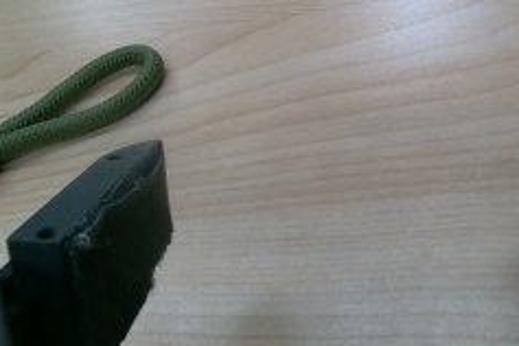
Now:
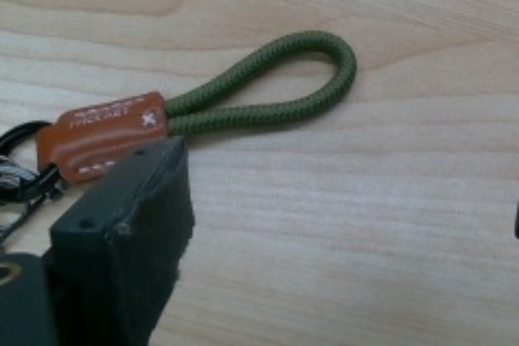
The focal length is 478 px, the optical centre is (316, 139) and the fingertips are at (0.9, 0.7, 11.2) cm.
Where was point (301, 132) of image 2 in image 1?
[111, 132]
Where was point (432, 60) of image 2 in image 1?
[241, 44]
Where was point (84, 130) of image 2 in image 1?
out of view
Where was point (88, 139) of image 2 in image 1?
out of view
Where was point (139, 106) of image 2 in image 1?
out of view
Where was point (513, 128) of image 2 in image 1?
[321, 74]
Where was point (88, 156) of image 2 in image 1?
out of view
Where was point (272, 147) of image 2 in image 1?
[85, 151]
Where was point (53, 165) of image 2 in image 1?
out of view
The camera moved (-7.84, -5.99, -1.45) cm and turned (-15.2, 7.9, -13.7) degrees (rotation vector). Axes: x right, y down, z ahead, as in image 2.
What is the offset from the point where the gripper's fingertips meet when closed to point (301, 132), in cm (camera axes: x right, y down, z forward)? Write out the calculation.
In image 1: (111, 132)
Lens distortion: small
With the camera's turn undone = (111, 132) rotated by (15.2, -7.9, 13.7) degrees = (38, -68)
Shift in x = 38 − 301 = -263 px
Pixels from centre = 38 − 316 = -278 px
Depth = (focal length × move right − pixels from centre × move ahead) / shift = (478 × (-7.84) − (-278) × (-1.45)) / (-263) = (-3747.52 − 403.1) / (-263) = -4150.62 / (-263) = 15.8 cm
Right of the camera = (x − centre x) × depth / focal length = (301 − 316) × 15.8 / 478 = -0.5 cm
Down from the camera = (y − centre y) × depth / focal length = (132 − 139) × 15.8 / 478 = -0.2 cm
Offset = (right, down, depth) − fingertips = (-0.5, -0.2, 15.8) − (0.9, 0.7, 11.2) = (-1.4, -0.9, 4.6) cm
Would the fingertips close on that exact spot? no
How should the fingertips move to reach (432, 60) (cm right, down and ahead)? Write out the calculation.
In image 1: (241, 44)
Lens distortion: small
With the camera's turn undone = (241, 44) rotated by (15.2, -7.9, 13.7) degrees = (205, -129)
Shift in x = 205 − 432 = -227 px
Pixels from centre = 205 − 316 = -111 px
Depth = (focal length × move right − pixels from centre × move ahead) / shift = (478 × (-7.84) − (-111) × (-1.45)) / (-227) = (-3747.52 − 160.95) / (-227) = -3908.47 / (-227) = 17.2 cm
Right of the camera = (x − centre x) × depth / focal length = (432 − 316) × 17.2 / 478 = 4.2 cm
Down from the camera = (y − centre y) × depth / focal length = (60 − 139) × 17.2 / 478 = -2.8 cm
Offset = (right, down, depth) − fingertips = (4.2, -2.8, 17.2) − (0.9, 0.7, 11.2) = (3.3, -3.5, 6.0) cm
Would the fingertips close on that exact spot? no
